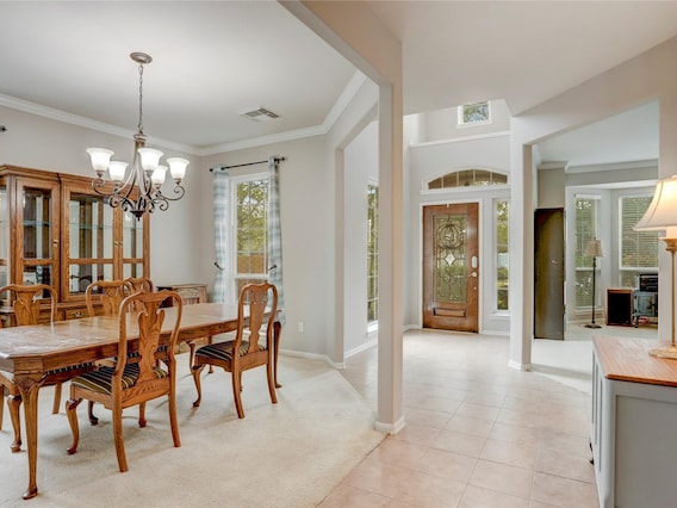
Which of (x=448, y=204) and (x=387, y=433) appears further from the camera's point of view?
(x=448, y=204)

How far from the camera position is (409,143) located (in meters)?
7.10

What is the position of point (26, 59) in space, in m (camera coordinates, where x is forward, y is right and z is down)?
(3.29, -2.45, -1.53)

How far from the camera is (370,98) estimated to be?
3.42 m

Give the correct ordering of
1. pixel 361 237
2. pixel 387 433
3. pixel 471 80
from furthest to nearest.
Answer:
pixel 361 237
pixel 471 80
pixel 387 433

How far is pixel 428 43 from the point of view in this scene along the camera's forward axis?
2.97 meters

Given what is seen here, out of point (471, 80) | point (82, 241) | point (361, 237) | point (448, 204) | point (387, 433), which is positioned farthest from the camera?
point (448, 204)

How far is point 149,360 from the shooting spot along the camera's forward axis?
2.67 meters

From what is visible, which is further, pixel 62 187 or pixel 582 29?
pixel 62 187

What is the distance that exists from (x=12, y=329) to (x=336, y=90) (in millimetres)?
3211

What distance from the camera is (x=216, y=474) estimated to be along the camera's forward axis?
2369 millimetres

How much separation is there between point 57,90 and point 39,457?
3.18m

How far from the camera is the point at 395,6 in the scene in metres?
2.54

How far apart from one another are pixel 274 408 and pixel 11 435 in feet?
5.91

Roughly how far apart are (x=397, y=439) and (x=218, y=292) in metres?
3.80

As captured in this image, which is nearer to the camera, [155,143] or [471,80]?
[471,80]

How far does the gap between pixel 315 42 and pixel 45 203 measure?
10.2 feet

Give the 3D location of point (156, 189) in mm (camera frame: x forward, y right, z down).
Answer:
(3567, -1563, -560)

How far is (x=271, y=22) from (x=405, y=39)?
3.15ft

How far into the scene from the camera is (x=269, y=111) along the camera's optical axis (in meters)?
4.45

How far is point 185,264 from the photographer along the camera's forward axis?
5931 mm

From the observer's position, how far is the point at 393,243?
9.51ft

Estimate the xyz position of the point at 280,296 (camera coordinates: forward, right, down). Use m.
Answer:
(5.10, -0.71, 0.53)
